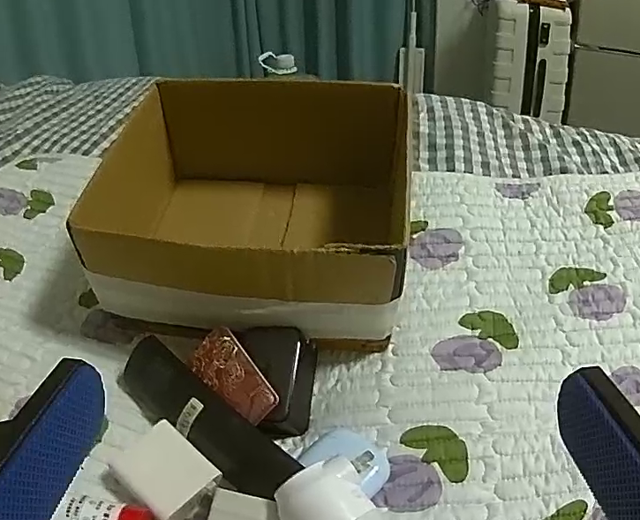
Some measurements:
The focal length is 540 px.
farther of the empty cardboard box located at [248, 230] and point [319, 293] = empty cardboard box located at [248, 230]
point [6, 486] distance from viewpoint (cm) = 7.1
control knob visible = Nope
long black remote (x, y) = [201, 423]
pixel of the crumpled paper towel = Crumpled paper towel not found
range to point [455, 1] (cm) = 200.5
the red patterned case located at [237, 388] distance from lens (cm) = 33.2
